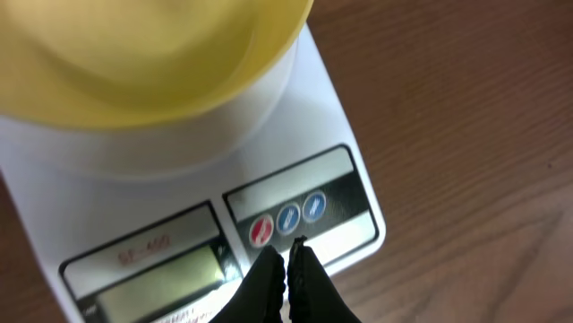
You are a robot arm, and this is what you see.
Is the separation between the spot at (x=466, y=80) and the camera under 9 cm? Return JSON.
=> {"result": false}
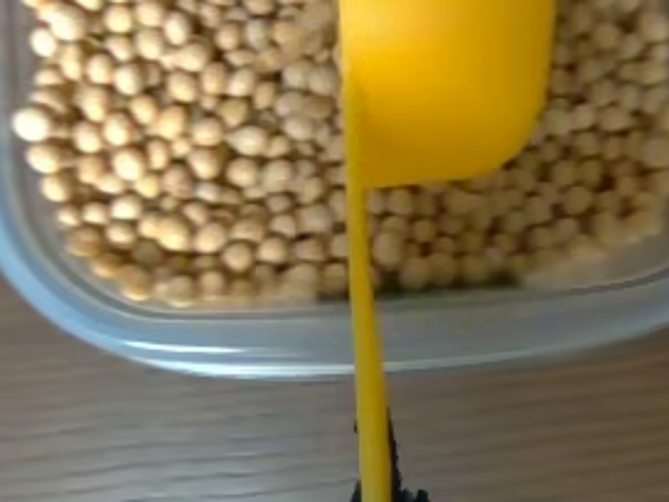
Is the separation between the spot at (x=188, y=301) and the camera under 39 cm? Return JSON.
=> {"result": true}
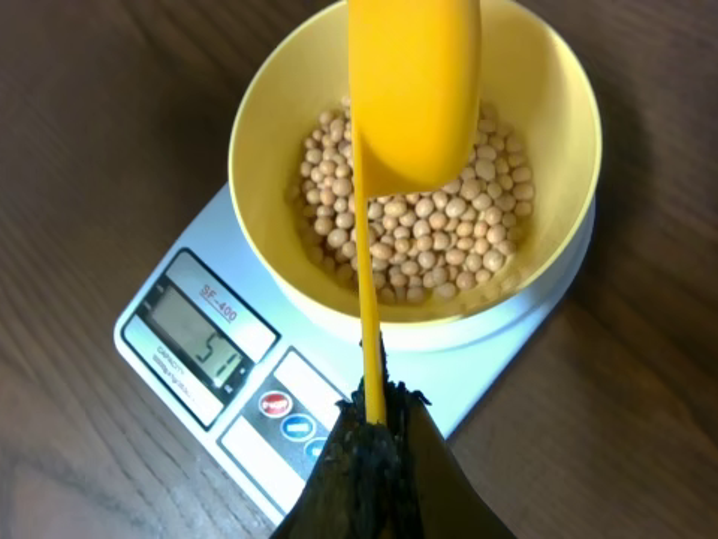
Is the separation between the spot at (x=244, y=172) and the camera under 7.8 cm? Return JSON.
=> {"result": false}
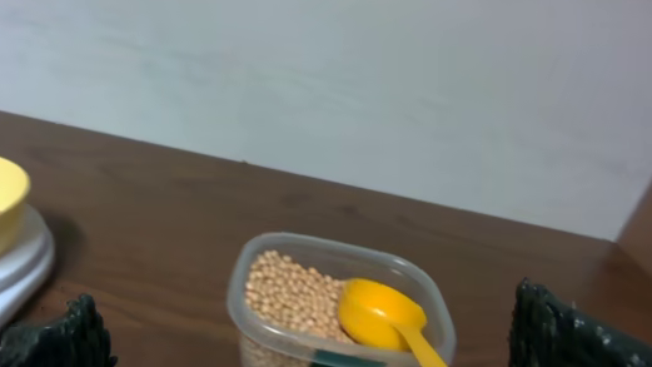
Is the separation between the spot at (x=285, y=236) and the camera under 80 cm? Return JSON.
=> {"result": true}
